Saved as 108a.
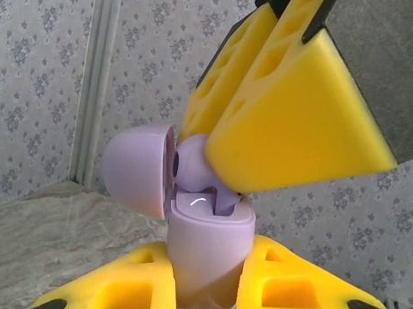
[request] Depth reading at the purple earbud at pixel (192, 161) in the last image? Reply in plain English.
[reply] The distance between the camera and the purple earbud at pixel (192, 161) in the last image comes out to 86 millimetres.
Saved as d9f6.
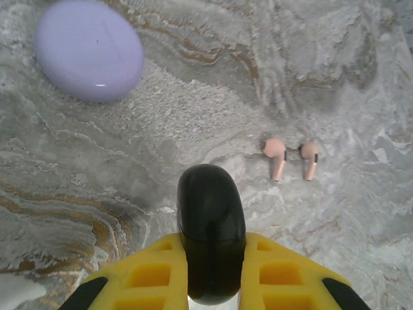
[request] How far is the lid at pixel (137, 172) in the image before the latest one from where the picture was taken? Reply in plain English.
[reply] Relative to the camera, the lid at pixel (137, 172) in the image before the latest one sits at a depth of 77 millimetres.
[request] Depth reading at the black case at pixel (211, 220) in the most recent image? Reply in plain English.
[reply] The distance between the lens and the black case at pixel (211, 220) in the most recent image is 75 millimetres.
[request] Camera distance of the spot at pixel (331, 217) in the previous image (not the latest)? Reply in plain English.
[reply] Along the camera's viewing axis, the spot at pixel (331, 217) in the previous image (not the latest) is 699 millimetres out.
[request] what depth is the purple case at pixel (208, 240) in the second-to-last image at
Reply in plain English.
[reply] Relative to the camera, the purple case at pixel (208, 240) in the second-to-last image sits at a depth of 75 millimetres.
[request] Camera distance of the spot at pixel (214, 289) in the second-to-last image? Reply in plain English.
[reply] The camera is separated from the spot at pixel (214, 289) in the second-to-last image by 78 millimetres.
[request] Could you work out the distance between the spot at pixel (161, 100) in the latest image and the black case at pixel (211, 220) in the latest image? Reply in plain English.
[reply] The distance of the spot at pixel (161, 100) in the latest image from the black case at pixel (211, 220) in the latest image is about 100 millimetres.
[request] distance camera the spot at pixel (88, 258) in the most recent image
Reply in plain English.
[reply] The z-distance from the camera to the spot at pixel (88, 258) in the most recent image is 122 millimetres.
